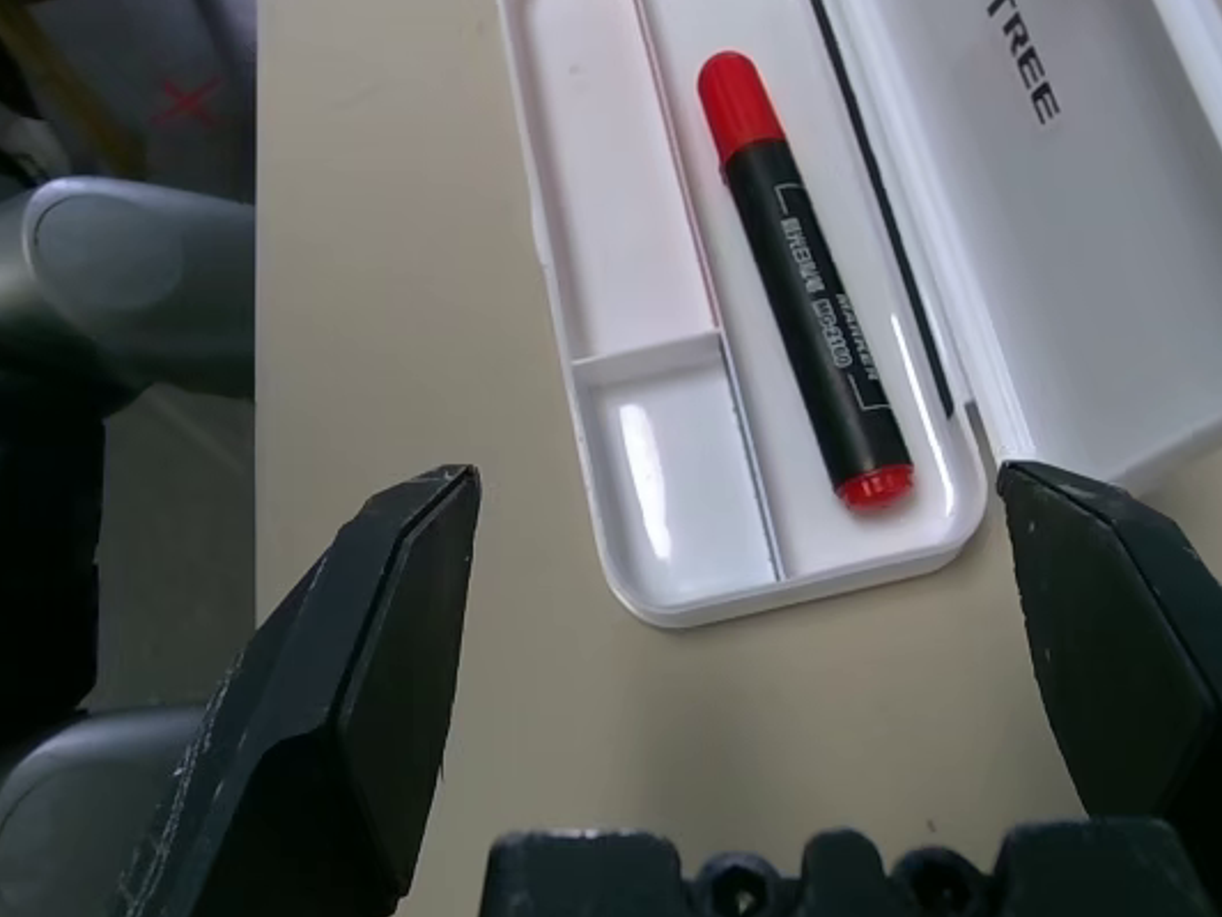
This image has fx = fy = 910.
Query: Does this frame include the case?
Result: Yes.
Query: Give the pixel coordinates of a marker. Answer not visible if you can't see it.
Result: (805, 288)
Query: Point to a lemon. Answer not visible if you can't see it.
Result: not visible
